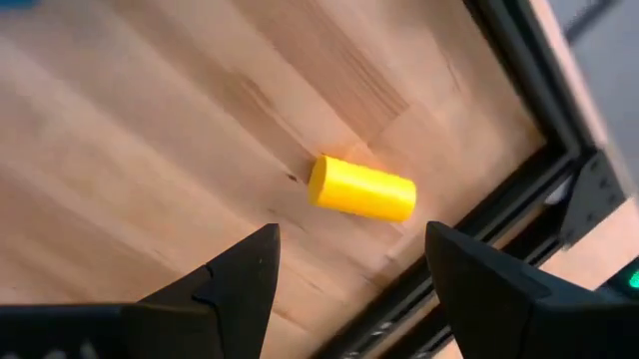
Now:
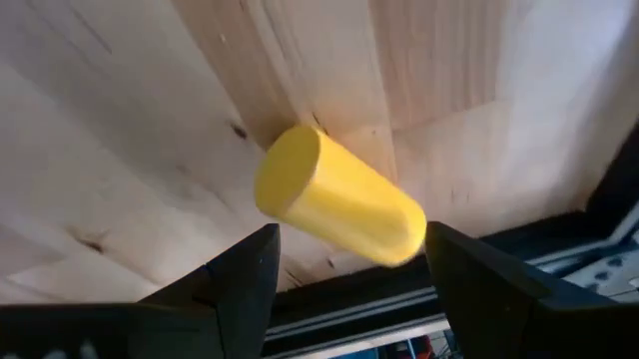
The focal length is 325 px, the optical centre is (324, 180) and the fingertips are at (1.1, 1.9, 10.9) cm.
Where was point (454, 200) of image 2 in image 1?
[440, 172]
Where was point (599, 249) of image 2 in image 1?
[573, 161]
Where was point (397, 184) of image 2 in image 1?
[391, 173]
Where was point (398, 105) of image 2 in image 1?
[359, 129]
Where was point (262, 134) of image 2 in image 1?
[303, 174]
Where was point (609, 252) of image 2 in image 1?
[583, 160]
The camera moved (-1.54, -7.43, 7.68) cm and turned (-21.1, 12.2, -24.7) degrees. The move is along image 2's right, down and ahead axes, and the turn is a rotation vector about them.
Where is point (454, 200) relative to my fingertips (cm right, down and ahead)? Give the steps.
Same point in image 1: (440, 172)
Lens distortion: small
Corrected for the turn = (440, 172) rotated by (21.1, -12.2, 24.7) degrees = (390, 89)
Shift in y = 89 - 200 = -111 px
Pixels from centre = 89 - 180 = -91 px
Depth = (focal length * move down - pixels from centre * move ahead) / shift = (325 * (-7.43) - (-91) * 7.68) / (-111) = (-2414.75 - (-698.88)) / (-111) = -1715.87 / (-111) = 15.5 cm
Right of the camera = (x - centre x) * depth / focal length = (454 - 324) * 15.5 / 325 = 6.2 cm
Down from the camera = (y - centre y) * depth / focal length = (200 - 180) * 15.5 / 325 = 1.0 cm
Offset = (right, down, depth) - fingertips = (6.2, 1.0, 15.5) - (1.1, 1.9, 10.9) = (5.1, -0.9, 4.6) cm
Between the fingers? no
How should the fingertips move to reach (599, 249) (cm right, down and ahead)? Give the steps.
Same point in image 1: (573, 161)
Lens distortion: small
Corrected for the turn = (573, 161) rotated by (21.1, -12.2, 24.7) degrees = (495, 133)
Shift in y = 133 - 249 = -116 px
Pixels from centre = 133 - 180 = -47 px
Depth = (focal length * move down - pixels from centre * move ahead) / shift = (325 * (-7.43) - (-47) * 7.68) / (-116) = (-2414.75 - (-360.96)) / (-116) = -2053.79 / (-116) = 17.7 cm
Right of the camera ~ 15.2 cm
Down from the camera ~ 3.8 cm
Offset = (right, down, depth) - fingertips = (15.2, 3.8, 17.7) - (1.1, 1.9, 10.9) = (14.1, 1.9, 6.8) cm
Between the fingers? no
